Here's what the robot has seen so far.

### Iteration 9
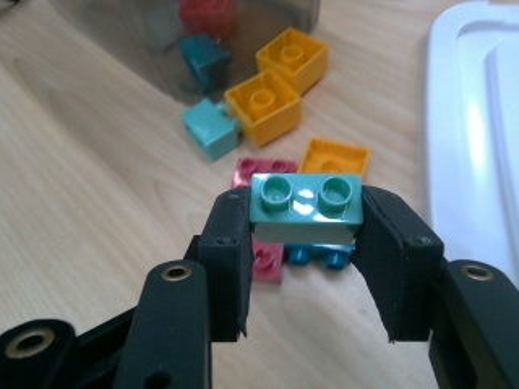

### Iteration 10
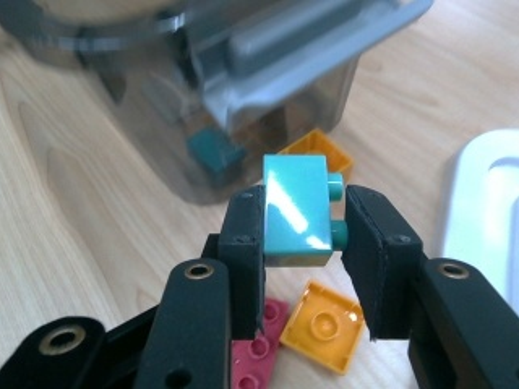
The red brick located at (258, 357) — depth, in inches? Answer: 6.1
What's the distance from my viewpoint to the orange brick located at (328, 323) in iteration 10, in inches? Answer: 6.4
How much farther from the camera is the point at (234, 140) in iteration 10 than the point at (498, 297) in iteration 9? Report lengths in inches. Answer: 4.2
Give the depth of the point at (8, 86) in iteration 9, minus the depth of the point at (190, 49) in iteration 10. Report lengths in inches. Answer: 6.8
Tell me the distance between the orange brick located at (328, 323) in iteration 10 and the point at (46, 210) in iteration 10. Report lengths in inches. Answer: 7.1
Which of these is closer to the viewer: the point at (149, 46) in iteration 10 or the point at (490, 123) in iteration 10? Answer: point at (149, 46) in iteration 10
